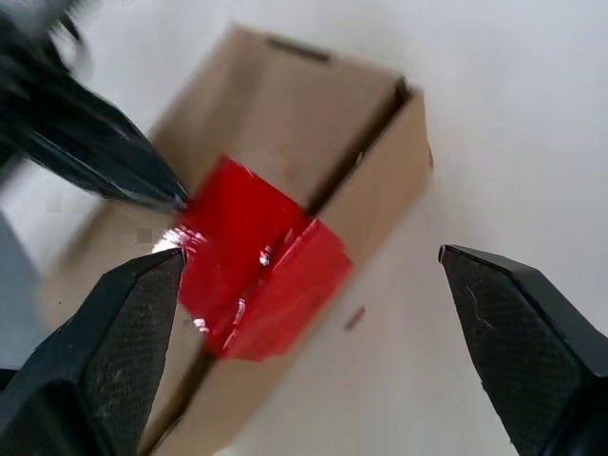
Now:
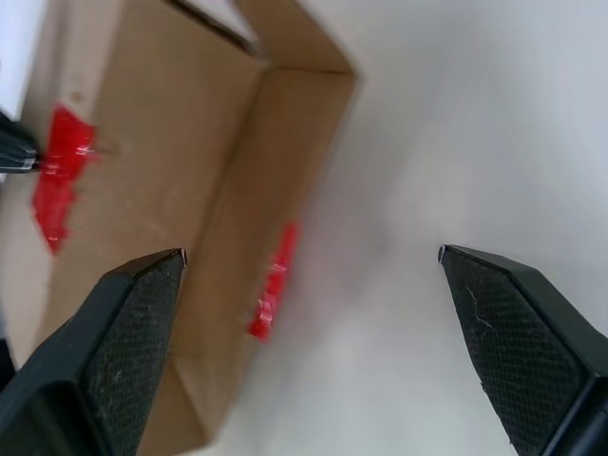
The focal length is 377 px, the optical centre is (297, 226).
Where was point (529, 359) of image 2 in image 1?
on the gripper
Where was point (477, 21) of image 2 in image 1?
out of view
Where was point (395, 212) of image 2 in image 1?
hidden
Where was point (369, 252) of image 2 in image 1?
hidden
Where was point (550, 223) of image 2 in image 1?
out of view
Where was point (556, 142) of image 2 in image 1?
out of view
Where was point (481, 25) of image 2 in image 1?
out of view
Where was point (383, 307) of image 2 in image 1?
hidden
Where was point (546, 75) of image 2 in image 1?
out of view
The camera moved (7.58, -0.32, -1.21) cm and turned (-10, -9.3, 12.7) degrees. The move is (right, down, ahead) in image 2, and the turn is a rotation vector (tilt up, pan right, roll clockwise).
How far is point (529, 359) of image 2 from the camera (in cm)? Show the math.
Same point in image 1: it moves with the camera, so can't triangulate
Estimated depth ≈ 6.6 cm
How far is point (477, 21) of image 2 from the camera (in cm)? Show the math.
Same point in image 1: out of view, so can't triangulate
Estimated depth ≈ 10.0 cm
